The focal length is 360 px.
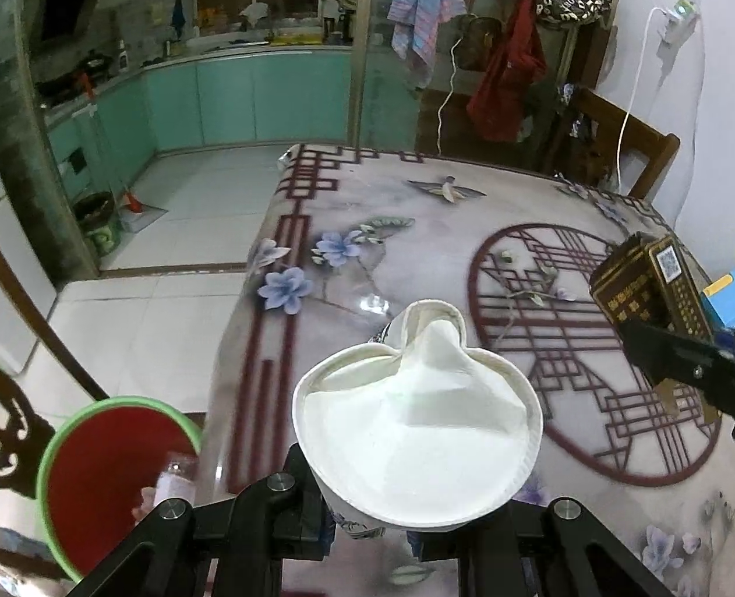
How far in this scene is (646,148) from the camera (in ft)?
2.133

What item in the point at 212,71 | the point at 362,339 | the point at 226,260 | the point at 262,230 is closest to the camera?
the point at 362,339

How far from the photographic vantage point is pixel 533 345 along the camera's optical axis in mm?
342

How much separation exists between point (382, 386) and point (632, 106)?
1.134 meters

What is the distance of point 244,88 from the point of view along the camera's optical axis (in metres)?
2.026

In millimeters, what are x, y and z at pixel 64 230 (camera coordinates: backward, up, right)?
(-1149, 327, -1344)

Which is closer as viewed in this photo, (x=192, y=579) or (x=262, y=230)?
(x=192, y=579)

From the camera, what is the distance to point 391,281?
1.272 feet

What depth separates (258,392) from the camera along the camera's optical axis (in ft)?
0.919

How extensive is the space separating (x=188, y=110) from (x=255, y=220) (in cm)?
124.9

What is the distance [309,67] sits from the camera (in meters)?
1.983

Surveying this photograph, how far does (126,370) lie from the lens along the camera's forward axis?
41.51 inches

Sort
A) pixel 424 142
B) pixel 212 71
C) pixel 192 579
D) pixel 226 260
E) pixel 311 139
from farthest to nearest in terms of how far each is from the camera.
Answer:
pixel 311 139, pixel 212 71, pixel 226 260, pixel 424 142, pixel 192 579

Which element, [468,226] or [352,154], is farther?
[352,154]

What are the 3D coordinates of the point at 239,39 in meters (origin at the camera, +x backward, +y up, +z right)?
(-2.094, 2.005, -0.976)

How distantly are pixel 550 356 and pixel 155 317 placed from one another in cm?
136.4

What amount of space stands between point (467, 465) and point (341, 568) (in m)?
0.198

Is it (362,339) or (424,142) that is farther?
(424,142)

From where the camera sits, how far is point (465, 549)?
5.7 cm

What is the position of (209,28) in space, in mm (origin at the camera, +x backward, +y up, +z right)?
(-2002, 2129, -1217)

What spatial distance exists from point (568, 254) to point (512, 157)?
0.819 metres

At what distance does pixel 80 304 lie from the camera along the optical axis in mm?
1231

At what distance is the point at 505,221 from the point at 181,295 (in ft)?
4.145
